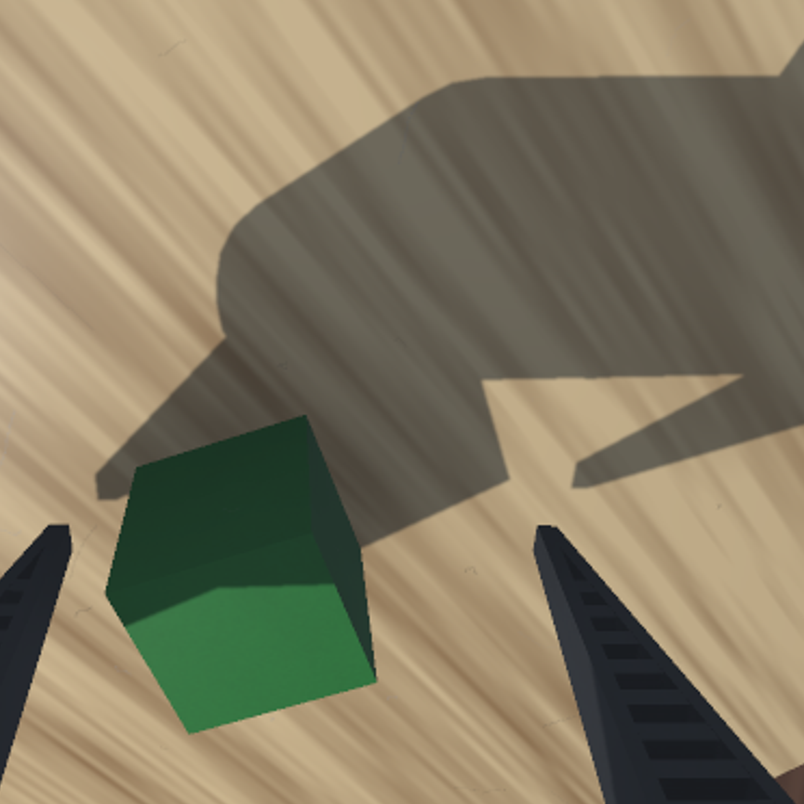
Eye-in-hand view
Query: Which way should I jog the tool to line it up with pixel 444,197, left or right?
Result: Right.
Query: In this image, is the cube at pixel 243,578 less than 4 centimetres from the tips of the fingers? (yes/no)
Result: Yes.
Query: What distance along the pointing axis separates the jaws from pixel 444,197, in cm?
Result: 1 centimetre.
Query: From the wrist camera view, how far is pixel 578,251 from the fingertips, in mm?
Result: 62 millimetres.
